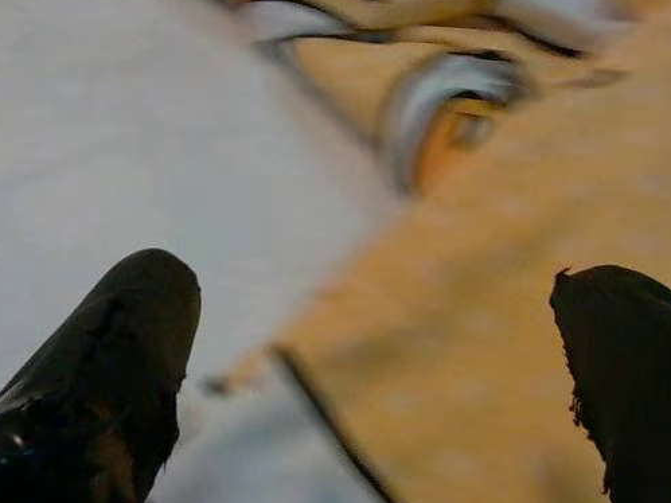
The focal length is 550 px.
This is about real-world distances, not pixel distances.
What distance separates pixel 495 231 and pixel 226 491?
0.140 m

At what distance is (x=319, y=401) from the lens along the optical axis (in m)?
0.204

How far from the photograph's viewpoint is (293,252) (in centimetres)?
26.5

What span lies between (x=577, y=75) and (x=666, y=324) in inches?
8.85

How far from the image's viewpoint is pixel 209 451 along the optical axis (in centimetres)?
20.1

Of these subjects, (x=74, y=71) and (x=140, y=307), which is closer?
(x=140, y=307)

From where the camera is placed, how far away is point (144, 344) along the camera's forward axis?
78mm

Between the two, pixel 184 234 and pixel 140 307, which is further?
pixel 184 234

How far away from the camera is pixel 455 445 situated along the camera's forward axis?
0.645ft

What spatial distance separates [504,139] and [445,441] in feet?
0.420

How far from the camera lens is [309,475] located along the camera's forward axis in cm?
20.1

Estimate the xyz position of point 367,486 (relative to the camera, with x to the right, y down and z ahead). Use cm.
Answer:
(1.2, 8.4, 19.9)

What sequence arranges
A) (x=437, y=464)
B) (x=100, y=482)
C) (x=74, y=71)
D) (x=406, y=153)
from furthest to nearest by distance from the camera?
(x=74, y=71)
(x=406, y=153)
(x=437, y=464)
(x=100, y=482)

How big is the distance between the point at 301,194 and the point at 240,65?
12.6cm

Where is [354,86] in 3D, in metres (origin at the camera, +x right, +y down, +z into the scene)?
(0.010, -0.092, 0.301)

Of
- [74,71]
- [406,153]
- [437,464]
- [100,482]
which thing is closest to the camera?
[100,482]

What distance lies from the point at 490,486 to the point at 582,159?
133 mm

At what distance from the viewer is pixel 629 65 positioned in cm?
26.0

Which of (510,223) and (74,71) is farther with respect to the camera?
(74,71)

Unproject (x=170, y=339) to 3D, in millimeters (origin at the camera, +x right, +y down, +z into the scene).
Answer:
(-26, 14, 87)

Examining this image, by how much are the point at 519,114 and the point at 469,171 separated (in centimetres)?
4.3

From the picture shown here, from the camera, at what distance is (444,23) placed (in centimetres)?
32.6

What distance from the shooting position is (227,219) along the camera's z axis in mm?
278
